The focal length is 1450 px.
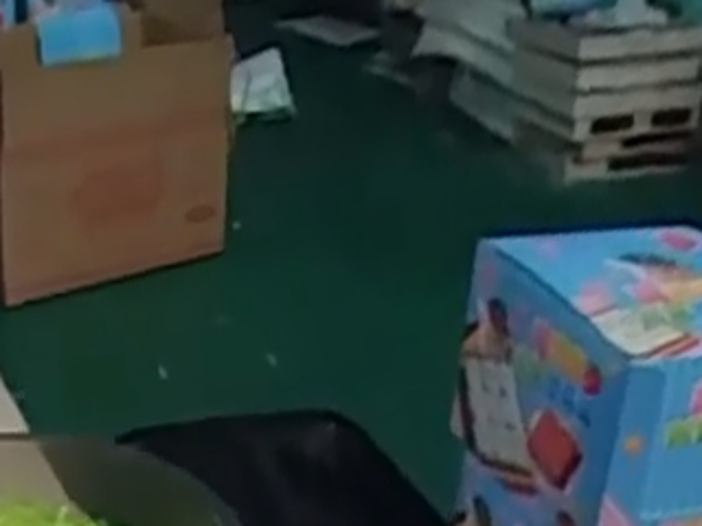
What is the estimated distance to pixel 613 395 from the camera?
782 mm

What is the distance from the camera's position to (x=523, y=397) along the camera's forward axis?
0.87m

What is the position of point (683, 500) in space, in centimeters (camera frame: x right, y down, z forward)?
(18.2, 13.1, 81.4)

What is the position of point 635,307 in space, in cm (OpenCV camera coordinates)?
(15.8, 2.6, 83.1)

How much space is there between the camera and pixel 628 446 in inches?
30.76

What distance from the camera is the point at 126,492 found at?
0.73 m

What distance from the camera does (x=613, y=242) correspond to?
0.92 m

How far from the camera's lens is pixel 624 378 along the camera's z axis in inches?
30.65

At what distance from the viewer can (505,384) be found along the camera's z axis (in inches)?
35.02

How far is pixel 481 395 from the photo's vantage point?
91.3cm

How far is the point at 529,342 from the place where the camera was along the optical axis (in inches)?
34.00
